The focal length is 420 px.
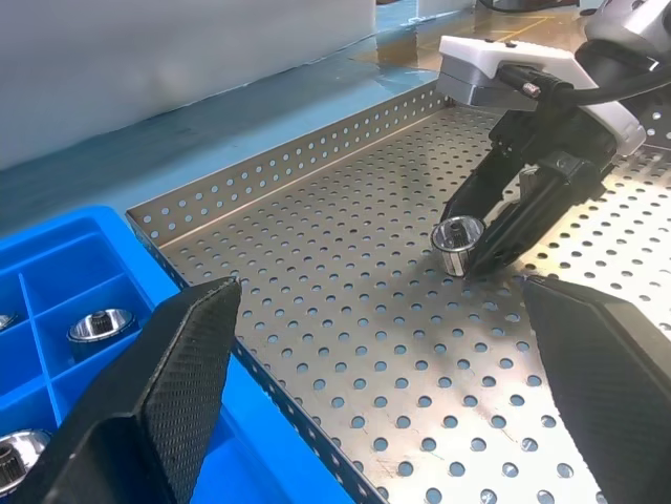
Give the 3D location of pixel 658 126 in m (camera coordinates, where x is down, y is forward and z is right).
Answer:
(-0.113, 0.361, 0.289)

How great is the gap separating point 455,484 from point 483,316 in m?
0.10

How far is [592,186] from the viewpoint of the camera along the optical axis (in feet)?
0.74

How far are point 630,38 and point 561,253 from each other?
4.93 inches

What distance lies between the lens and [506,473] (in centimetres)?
17.2

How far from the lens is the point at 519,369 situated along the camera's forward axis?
205 millimetres

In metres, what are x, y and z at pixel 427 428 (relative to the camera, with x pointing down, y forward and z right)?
(0.083, 0.191, 0.042)

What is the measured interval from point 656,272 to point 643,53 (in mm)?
126

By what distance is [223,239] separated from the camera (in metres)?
0.34

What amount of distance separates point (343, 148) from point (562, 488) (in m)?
0.34

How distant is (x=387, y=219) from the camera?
12.66 inches

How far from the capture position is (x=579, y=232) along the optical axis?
28.0 centimetres

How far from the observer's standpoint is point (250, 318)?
0.870 feet

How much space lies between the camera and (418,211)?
1.065 ft

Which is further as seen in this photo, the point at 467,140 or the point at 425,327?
the point at 467,140

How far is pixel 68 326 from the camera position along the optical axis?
217 millimetres

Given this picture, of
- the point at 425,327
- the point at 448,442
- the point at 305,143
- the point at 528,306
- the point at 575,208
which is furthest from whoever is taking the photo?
the point at 305,143

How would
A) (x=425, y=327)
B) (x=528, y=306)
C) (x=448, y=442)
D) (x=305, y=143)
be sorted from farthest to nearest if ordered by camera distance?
(x=305, y=143), (x=425, y=327), (x=448, y=442), (x=528, y=306)

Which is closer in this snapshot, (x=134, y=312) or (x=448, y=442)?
(x=448, y=442)

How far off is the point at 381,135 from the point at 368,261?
206 millimetres

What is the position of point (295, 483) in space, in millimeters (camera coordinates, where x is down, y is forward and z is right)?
(67, 117, -12)

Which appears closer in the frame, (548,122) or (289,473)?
(289,473)

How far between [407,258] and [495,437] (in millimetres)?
129
